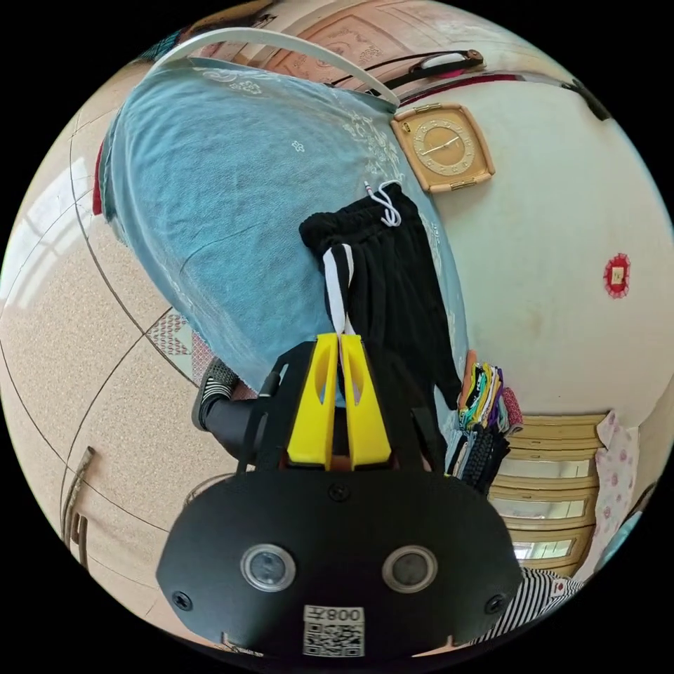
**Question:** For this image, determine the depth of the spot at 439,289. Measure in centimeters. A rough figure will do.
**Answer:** 66 cm.

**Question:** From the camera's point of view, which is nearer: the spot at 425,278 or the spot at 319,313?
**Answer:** The spot at 319,313.

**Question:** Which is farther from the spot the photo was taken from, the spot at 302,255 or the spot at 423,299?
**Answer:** The spot at 423,299.

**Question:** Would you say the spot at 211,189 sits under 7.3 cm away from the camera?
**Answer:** No.

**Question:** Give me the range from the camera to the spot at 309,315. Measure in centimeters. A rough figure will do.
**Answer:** 26 cm.

